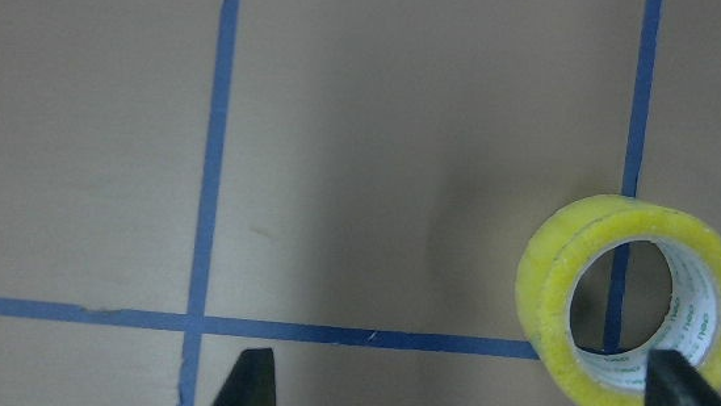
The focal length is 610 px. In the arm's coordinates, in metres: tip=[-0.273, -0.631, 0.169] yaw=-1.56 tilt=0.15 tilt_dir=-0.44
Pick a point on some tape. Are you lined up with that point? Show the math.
Tape: pixel (707, 321)
Spot straight below the gripper: (411, 251)
Offset right in the image ≈ 0.155 m
Offset up in the image ≈ -0.036 m
Image right, in the arm's axes = (cos(yaw), sin(yaw)) = (cos(-1.56), sin(-1.56)) = (0.011, -1.000)
Image up, in the arm's axes = (-sin(yaw), cos(yaw)) = (1.000, 0.011)
Move = offset right · image right + offset up · image up = 0.155 · (0.011, -1.000) + (-0.036) · (1.000, 0.011) = (-0.034, -0.155) m
Target = tip + move = (-0.273, -0.631) + (-0.034, -0.155) = (-0.307, -0.786) m
Length of the move = √((-0.034)² + (-0.155)²) = 0.159 m
Lined up (within 0.02 m)? 0.159 ≥ 0.02, so no
